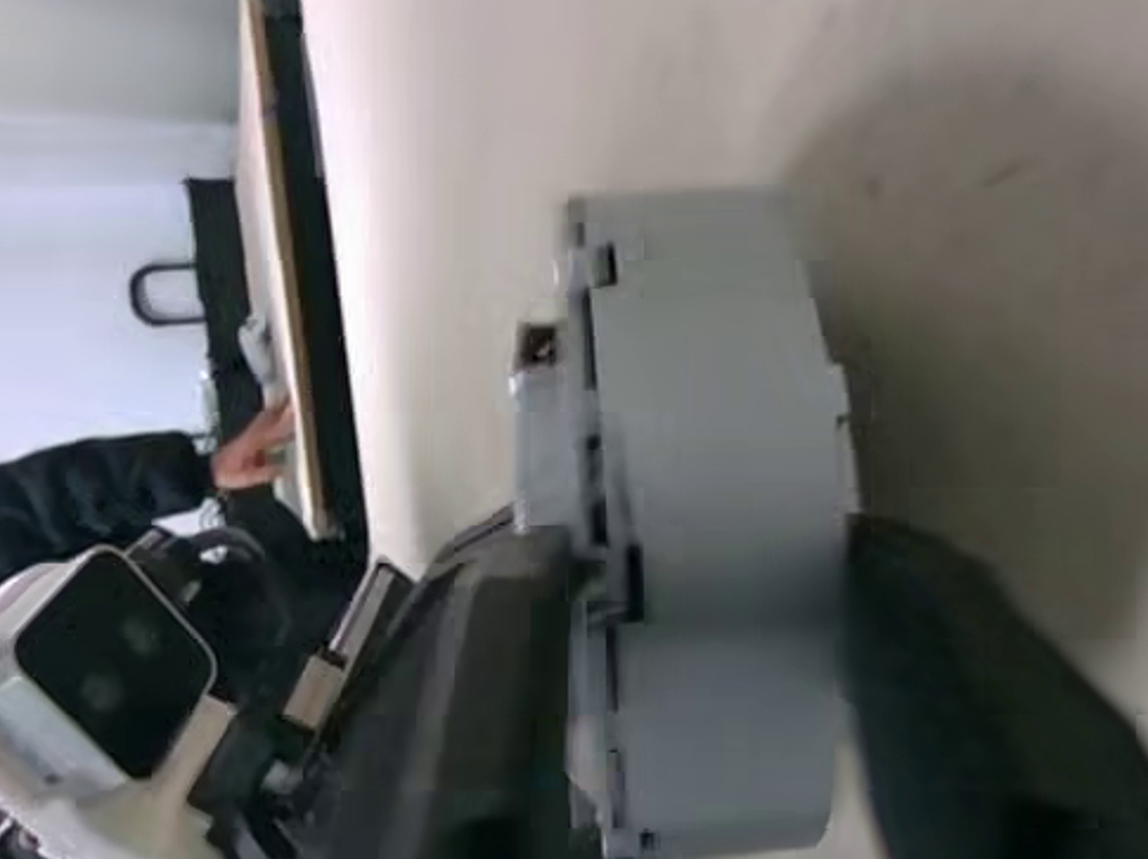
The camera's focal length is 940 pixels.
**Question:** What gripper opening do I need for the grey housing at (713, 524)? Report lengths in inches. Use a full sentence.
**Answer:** The grey housing at (713, 524) is approximately 1.1 inches in width.

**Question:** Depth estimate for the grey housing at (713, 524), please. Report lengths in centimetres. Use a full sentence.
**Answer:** The depth of the grey housing at (713, 524) is 8.9 centimetres.

